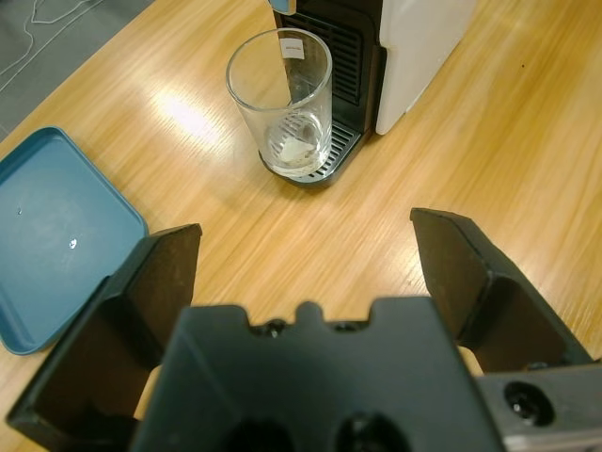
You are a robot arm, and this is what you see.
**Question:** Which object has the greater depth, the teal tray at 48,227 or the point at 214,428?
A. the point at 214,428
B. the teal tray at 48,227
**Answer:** B

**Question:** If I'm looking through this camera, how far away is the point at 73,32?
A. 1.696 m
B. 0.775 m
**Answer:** A

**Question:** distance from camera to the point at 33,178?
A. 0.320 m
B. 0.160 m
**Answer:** A

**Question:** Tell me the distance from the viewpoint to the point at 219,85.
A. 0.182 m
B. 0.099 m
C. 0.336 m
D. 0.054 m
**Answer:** C

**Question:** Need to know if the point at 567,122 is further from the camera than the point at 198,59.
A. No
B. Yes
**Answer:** A

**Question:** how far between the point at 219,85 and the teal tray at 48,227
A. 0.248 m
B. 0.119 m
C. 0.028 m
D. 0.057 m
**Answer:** A

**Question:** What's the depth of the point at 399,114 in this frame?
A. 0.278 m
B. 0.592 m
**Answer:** A

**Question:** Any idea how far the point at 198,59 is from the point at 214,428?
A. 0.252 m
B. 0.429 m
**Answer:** B

